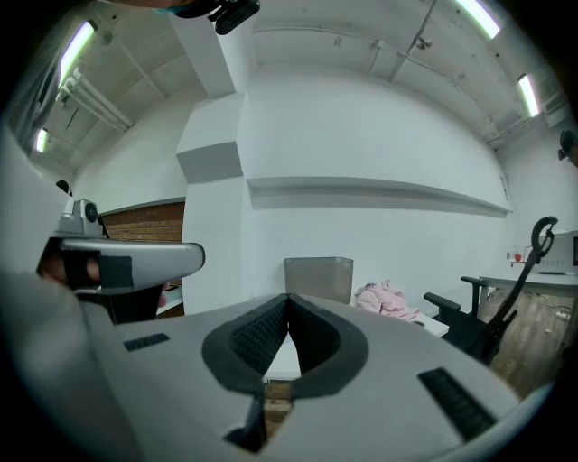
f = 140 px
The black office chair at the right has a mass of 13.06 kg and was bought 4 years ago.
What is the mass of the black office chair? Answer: The black office chair has a mass of 13.06 kg.
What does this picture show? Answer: A wide-angle view past a grey and black gripper into a white room with a pink cloth bundle, a black chair and bright ceiling lights.
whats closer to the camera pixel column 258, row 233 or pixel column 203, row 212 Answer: Pixel column 203, row 212.
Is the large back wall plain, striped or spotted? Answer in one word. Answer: Plain
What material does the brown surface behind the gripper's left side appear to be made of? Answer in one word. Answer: Wood
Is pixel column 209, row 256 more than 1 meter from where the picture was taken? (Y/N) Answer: N.
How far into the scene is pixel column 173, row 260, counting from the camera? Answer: Around 0.066 meters.
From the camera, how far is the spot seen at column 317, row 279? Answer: Around 0.631 meters.
